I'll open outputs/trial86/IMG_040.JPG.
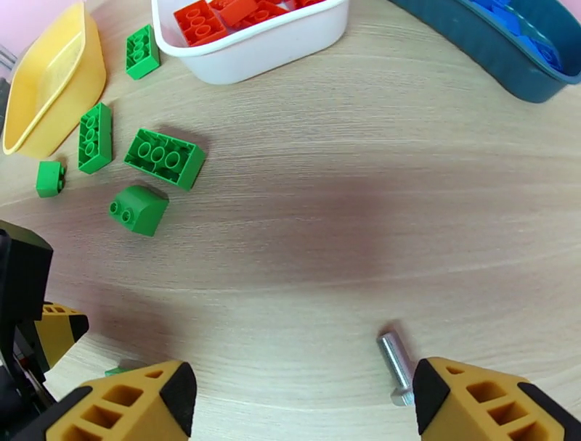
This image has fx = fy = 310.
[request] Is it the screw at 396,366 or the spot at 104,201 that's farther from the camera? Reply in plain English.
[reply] Of the screw at 396,366 and the spot at 104,201, the one sitting further away is the spot at 104,201.
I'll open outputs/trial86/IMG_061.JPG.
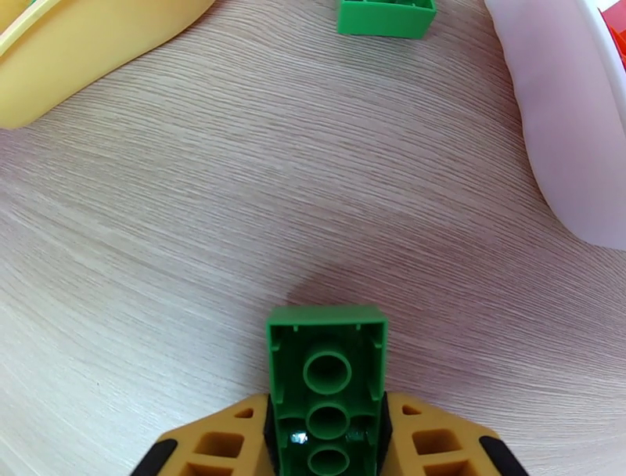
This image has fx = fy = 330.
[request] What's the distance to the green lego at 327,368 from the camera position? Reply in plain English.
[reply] The camera is separated from the green lego at 327,368 by 3.4 inches.
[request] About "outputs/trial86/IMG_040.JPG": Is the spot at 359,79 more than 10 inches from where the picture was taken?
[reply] no
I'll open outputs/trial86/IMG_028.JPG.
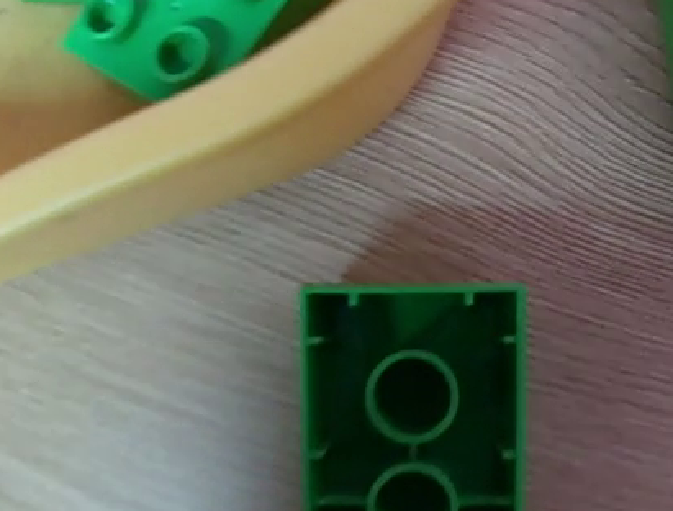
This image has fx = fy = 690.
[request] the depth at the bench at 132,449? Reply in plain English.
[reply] The distance from the camera to the bench at 132,449 comes out to 4.7 inches.
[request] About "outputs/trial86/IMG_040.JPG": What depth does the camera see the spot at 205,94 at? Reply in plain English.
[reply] The spot at 205,94 lies at roughly 9.2 inches from the camera.
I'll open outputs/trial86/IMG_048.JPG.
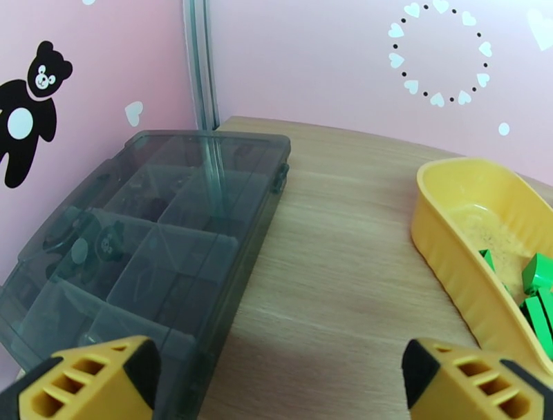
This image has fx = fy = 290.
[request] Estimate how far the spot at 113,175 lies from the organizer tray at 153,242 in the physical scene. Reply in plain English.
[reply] A straight line from the organizer tray at 153,242 to the spot at 113,175 would be 4.7 inches long.
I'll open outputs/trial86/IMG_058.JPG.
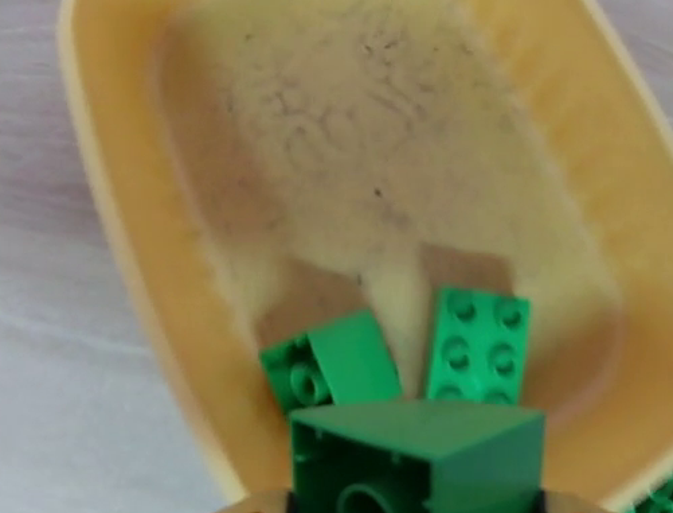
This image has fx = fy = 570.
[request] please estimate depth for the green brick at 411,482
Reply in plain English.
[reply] The scene depth at the green brick at 411,482 is 3.0 inches.
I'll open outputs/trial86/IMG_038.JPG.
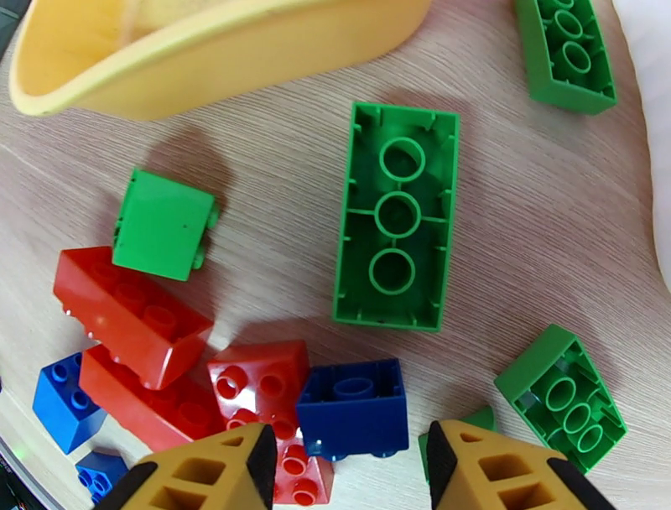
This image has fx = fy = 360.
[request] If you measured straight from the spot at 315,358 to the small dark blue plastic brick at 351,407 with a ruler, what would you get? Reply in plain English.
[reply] From the spot at 315,358 to the small dark blue plastic brick at 351,407 it is 1.4 inches.
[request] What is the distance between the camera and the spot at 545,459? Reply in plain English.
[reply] From the lens, the spot at 545,459 is about 2.4 inches away.
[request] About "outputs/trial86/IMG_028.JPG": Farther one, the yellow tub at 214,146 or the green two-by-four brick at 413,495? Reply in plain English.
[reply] Between the yellow tub at 214,146 and the green two-by-four brick at 413,495, the more distant from the lens is the green two-by-four brick.
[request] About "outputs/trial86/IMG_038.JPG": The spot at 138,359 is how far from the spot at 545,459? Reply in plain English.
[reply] Between the spot at 545,459 and the spot at 138,359, the distance is 4.7 inches.
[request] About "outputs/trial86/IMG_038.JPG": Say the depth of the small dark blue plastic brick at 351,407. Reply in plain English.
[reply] The small dark blue plastic brick at 351,407 appears at a camera distance of 3.7 inches.
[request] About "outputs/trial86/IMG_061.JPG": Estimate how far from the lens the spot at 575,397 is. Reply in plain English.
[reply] The distance from the camera to the spot at 575,397 comes out to 4.3 inches.
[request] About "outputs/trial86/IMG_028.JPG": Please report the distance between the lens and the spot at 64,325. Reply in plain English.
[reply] Looking through the camera, the spot at 64,325 is about 4.9 inches away.
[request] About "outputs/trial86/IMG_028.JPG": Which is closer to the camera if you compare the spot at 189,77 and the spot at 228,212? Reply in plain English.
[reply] Comparing the spot at 189,77 and the spot at 228,212, the smaller distance from the camera belongs to the spot at 189,77.
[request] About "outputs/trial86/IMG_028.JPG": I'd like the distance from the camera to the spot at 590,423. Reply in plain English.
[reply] The z-distance from the camera to the spot at 590,423 is 4.3 inches.
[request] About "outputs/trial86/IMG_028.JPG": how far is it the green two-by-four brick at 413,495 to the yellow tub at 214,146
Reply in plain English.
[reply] The estimated distance from the yellow tub at 214,146 to the green two-by-four brick at 413,495 is 2.5 inches.
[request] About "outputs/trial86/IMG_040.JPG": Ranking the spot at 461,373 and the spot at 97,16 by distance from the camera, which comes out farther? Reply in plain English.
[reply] Of the pair the spot at 461,373 and the spot at 97,16, the one farther out is the spot at 97,16.
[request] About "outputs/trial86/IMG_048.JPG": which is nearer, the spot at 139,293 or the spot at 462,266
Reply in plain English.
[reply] Measured from the camera, the closer of the spot at 139,293 and the spot at 462,266 is the spot at 139,293.
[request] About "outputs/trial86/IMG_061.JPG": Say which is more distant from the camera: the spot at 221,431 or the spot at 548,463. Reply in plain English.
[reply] Between the spot at 548,463 and the spot at 221,431, the one that lies farther from the camera is the spot at 548,463.
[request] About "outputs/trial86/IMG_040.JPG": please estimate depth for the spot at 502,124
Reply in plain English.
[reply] The range from the camera to the spot at 502,124 is 7.7 inches.
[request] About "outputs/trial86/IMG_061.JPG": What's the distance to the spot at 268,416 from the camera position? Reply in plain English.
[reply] The camera is separated from the spot at 268,416 by 3.0 inches.
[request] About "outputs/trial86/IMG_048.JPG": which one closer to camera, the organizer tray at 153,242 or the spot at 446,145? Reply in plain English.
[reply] Out of the organizer tray at 153,242 and the spot at 446,145, closest to the camera is the organizer tray at 153,242.
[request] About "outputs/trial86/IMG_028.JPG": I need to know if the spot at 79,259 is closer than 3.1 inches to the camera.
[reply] no
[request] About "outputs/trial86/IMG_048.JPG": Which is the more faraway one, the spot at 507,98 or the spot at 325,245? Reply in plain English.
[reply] Comparing the spot at 507,98 with the spot at 325,245, the object at greater depth is the spot at 507,98.
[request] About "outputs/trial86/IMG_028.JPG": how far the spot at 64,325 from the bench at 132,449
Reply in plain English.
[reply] Between the spot at 64,325 and the bench at 132,449, the distance is 1.1 inches.
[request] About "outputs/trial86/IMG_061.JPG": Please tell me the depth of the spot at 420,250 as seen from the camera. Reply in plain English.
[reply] The spot at 420,250 lies at roughly 4.1 inches from the camera.
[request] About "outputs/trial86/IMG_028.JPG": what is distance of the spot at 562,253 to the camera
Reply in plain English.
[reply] Seen from the camera, the spot at 562,253 lies at a depth of 4.5 inches.
